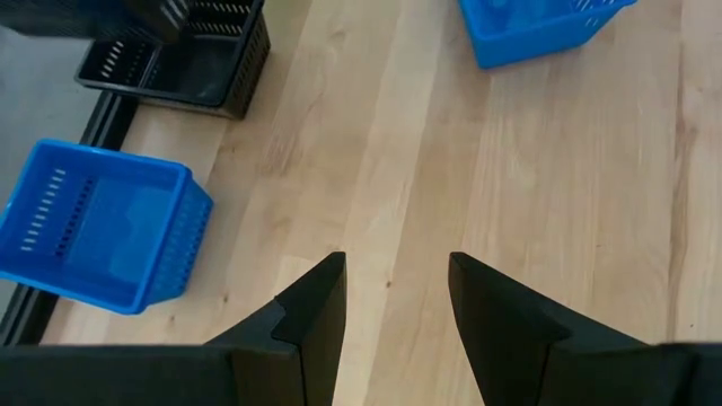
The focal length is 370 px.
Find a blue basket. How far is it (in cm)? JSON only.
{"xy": [104, 221], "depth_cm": 34.1}
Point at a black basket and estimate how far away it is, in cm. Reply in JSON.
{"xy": [196, 74], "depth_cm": 36.8}
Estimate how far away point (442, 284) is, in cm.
27.6
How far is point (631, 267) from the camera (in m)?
0.255
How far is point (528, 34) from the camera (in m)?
0.262
